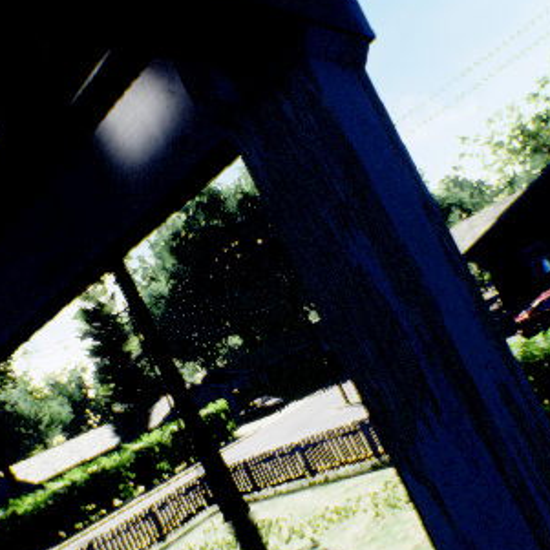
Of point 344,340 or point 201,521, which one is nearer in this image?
point 344,340

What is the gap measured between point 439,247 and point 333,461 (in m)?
16.9

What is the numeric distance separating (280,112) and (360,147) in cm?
18

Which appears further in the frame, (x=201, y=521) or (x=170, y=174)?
(x=201, y=521)

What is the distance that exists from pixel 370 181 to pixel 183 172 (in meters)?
0.61

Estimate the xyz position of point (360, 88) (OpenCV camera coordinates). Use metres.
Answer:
(0.17, -0.39, 1.28)

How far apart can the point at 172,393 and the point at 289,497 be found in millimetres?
4725

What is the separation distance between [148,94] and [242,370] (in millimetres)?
68525

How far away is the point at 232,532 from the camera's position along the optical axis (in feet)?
49.8

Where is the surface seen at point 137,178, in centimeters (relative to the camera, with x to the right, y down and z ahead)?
(-39, -27, 166)

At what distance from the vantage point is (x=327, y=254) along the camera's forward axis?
1.20m

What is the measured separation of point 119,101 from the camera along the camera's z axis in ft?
5.40

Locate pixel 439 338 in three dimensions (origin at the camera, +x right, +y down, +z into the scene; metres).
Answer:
(0.30, 0.12, 1.09)

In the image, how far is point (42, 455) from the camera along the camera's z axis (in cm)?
5175

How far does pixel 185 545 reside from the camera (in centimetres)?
1647

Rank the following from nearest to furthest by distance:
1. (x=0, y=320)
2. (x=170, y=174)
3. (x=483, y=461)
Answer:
(x=483, y=461) → (x=170, y=174) → (x=0, y=320)

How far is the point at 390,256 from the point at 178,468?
43118 mm

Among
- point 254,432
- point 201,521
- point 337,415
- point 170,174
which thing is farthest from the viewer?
point 254,432

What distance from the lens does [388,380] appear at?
3.81ft

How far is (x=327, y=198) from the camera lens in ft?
3.86

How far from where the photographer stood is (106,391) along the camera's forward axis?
7235 centimetres

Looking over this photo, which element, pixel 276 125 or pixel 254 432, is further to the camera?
pixel 254 432

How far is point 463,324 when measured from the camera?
1.14 meters
